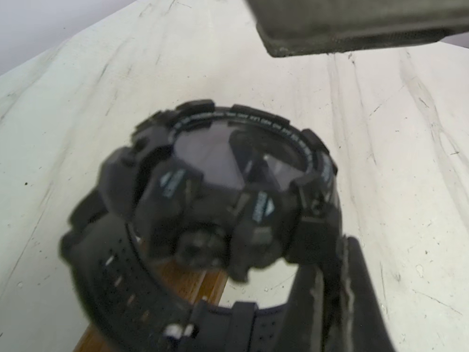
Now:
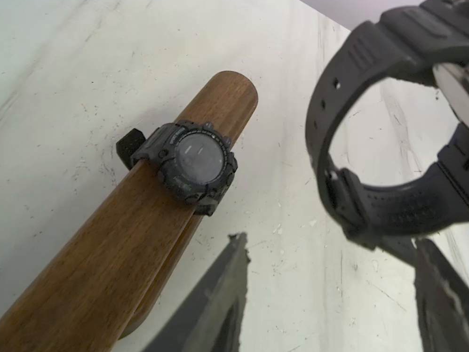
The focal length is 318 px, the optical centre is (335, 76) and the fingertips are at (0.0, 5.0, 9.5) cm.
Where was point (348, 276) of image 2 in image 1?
[391, 289]
